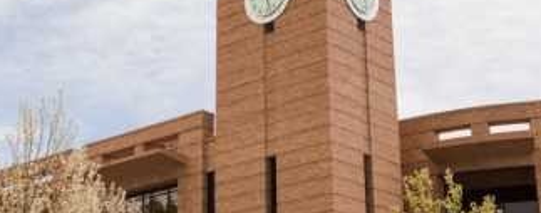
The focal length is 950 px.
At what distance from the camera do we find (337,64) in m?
36.9

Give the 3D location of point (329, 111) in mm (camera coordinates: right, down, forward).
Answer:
(2174, 191, 35642)

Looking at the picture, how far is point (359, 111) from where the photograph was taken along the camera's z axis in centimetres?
3719

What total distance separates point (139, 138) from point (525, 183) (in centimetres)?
1706

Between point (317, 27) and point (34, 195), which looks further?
point (317, 27)

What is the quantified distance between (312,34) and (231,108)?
464 centimetres

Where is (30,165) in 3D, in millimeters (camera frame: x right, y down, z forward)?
(-7864, 1918, 30954)

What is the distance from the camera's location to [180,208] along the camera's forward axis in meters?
40.6

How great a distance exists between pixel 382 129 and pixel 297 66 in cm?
426

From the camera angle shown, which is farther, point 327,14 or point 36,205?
point 327,14

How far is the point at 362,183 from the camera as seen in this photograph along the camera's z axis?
35978 millimetres

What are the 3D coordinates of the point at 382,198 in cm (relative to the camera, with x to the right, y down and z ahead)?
(430, 354, 3670)

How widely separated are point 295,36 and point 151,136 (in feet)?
29.8

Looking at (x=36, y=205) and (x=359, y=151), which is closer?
(x=36, y=205)

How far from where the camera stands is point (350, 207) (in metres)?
35.0

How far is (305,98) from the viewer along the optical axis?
120 ft

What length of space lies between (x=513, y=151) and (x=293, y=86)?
8.85 meters

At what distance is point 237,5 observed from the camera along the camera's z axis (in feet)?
134

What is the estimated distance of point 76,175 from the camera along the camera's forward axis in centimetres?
3207

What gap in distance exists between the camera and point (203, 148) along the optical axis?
133ft

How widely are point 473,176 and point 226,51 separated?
37.9 feet
